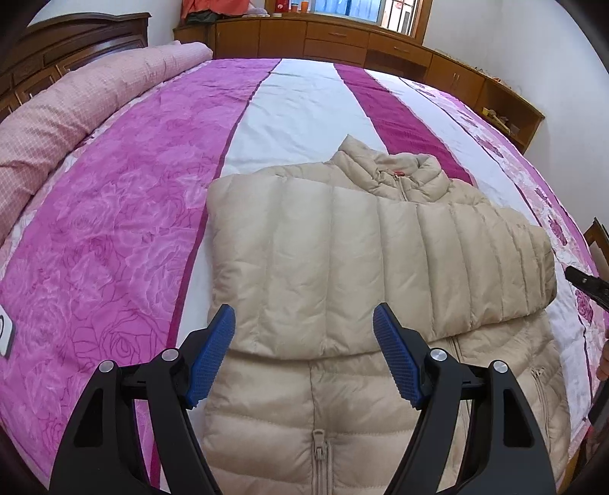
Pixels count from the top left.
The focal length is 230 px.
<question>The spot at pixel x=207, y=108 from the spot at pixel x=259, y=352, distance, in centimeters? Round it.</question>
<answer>54cm</answer>
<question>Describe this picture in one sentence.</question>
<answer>A beige puffer jacket lies with its sleeves folded across it on a bed with pink, white and purple bedding, with two black gripper arms reaching in from the bottom.</answer>
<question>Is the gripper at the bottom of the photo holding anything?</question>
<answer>No, it looks empty.</answer>
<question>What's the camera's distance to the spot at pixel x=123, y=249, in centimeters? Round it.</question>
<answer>22cm</answer>
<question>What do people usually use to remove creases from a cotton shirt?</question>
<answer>A clothes iron.</answer>
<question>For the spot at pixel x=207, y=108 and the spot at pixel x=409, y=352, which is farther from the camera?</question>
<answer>the spot at pixel x=207, y=108</answer>
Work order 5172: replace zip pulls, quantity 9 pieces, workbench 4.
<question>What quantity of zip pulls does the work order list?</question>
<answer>The work order lists 9 pieces.</answer>
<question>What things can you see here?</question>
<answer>There is a bed, a puffer jacket, a long pillow, a wooden headboard, wooden cabinets, a window and a gripper.</answer>
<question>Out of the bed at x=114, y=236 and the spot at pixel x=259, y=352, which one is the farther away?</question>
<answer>the bed at x=114, y=236</answer>
